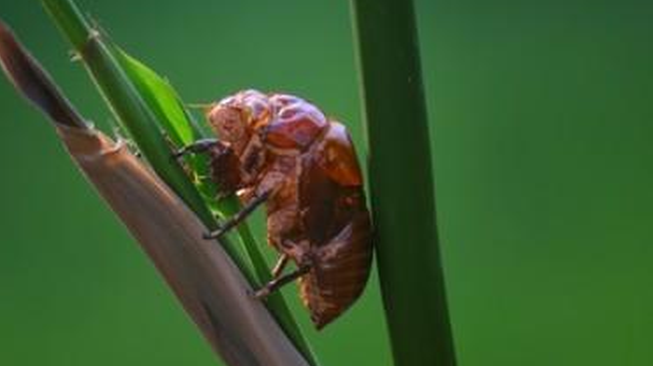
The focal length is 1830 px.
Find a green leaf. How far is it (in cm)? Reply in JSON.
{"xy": [159, 99], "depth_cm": 23.3}
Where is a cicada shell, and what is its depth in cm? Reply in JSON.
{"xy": [296, 192], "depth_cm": 25.4}
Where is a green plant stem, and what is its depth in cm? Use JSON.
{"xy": [129, 99], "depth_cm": 21.4}
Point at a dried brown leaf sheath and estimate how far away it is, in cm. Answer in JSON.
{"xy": [247, 338], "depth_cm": 22.0}
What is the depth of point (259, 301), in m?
0.221
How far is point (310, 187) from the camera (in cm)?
25.0
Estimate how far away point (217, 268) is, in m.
0.221
